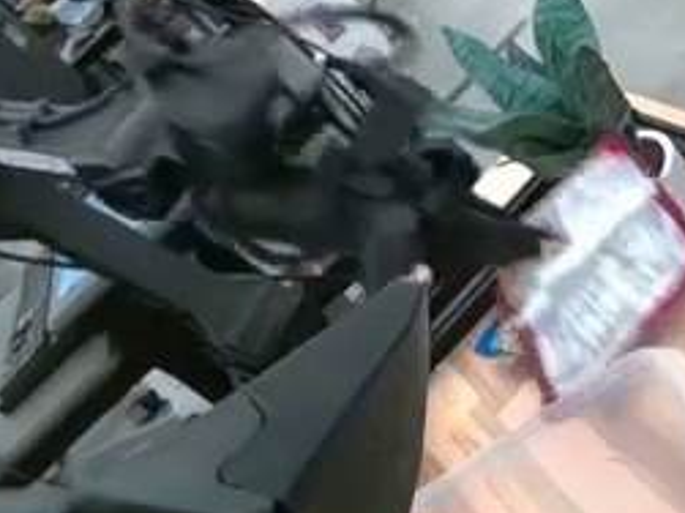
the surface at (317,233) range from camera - 52 cm
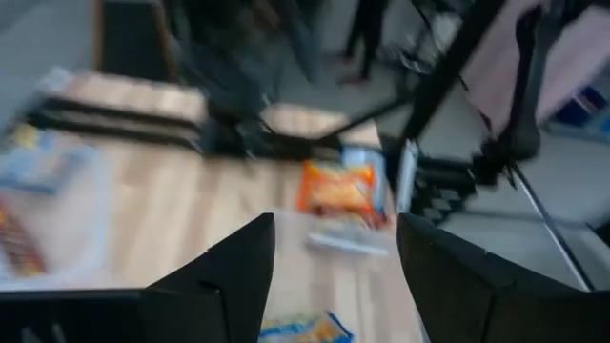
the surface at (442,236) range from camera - 9 cm
